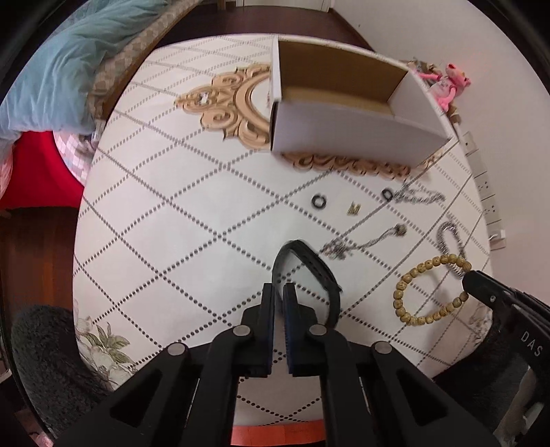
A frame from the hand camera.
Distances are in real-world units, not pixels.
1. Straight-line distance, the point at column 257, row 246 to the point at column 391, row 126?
About 159 mm.
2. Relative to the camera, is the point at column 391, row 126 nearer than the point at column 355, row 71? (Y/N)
Y.
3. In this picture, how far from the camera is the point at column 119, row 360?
About 136 mm.
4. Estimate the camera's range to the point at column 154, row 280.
About 160 mm.
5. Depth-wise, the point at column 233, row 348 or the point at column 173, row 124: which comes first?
The point at column 233, row 348.
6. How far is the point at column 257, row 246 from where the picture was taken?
About 175 mm.
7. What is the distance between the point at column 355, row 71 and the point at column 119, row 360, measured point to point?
About 419 mm.
